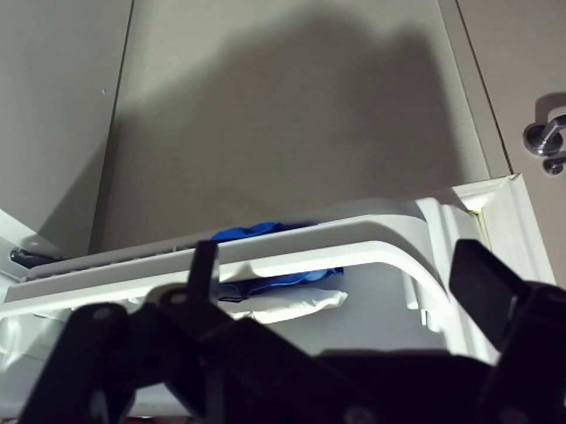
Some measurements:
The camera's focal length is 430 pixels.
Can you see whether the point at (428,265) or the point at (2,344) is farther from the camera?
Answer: The point at (2,344)
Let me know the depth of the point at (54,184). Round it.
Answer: Approx. 72 cm
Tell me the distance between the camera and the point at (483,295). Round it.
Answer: Approx. 14 cm
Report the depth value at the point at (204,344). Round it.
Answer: Approx. 9 cm
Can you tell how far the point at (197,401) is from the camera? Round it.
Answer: Approx. 10 cm
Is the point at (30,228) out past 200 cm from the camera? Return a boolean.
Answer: False
